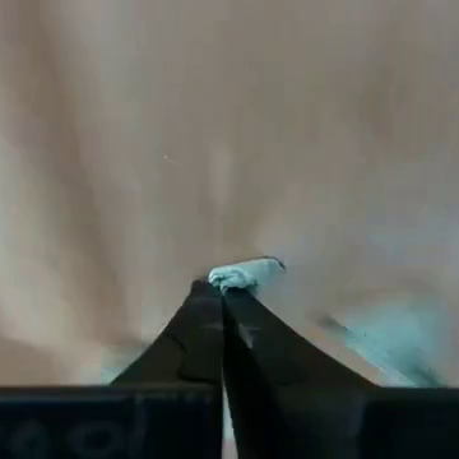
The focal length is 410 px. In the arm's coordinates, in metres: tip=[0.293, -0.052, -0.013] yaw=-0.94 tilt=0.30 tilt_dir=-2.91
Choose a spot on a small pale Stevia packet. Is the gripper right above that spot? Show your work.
Small pale Stevia packet: pixel (244, 272)
Spot straight below the gripper: (223, 305)
Error right in the image ≈ 0.004 m
Error up in the image ≈ 0.018 m
Image right, in the arm's axes = (cos(yaw), sin(yaw)) = (cos(-0.94), sin(-0.94)) = (0.590, -0.808)
Image up, in the arm's axes = (-sin(yaw), cos(yaw)) = (0.808, 0.590)
Move = error right × image right + error up × image up = 0.004 × (0.590, -0.808) + 0.018 × (0.808, 0.590) = (0.017, 0.007) m
New position = tip + move = (0.293, -0.052) + (0.017, 0.007) = (0.310, -0.045) m
Distance to move = √(0.017² + 0.007²) = 0.018 m
Lined up (within 0.02 m)? 0.018 < 0.02, so yes
